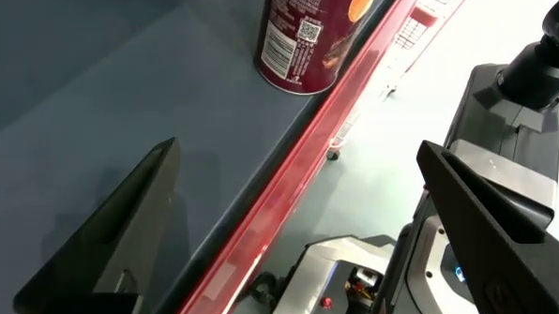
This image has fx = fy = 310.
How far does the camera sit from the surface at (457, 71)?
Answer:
approximately 1792 mm
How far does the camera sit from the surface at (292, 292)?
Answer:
approximately 891 mm
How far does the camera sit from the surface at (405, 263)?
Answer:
approximately 369 mm
